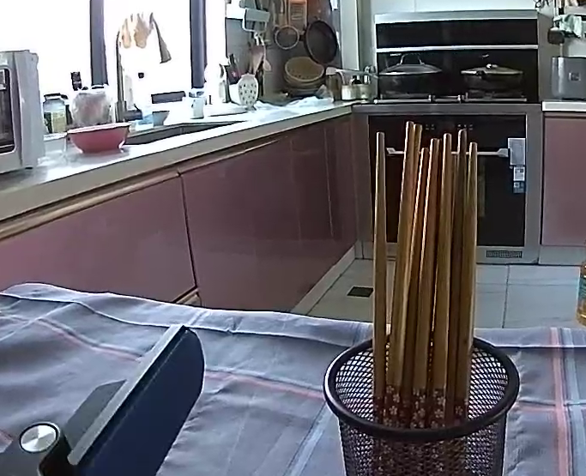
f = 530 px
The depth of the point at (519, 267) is 2.357 meters.
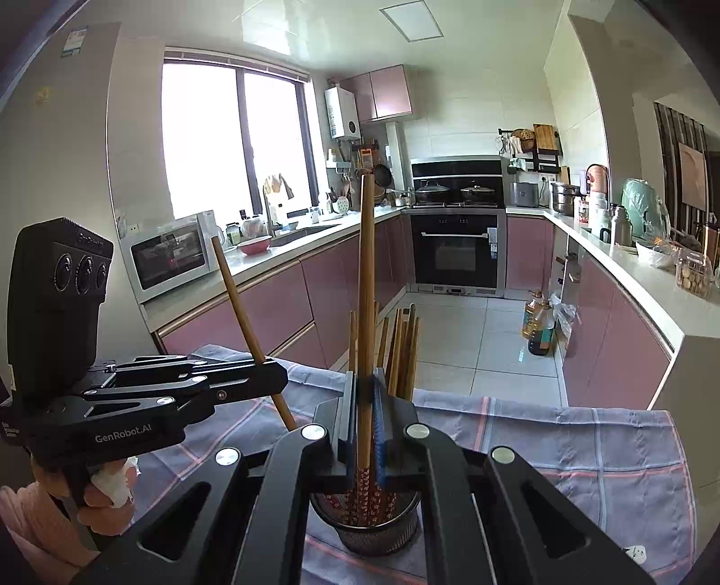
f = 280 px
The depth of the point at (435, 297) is 2.442 meters.
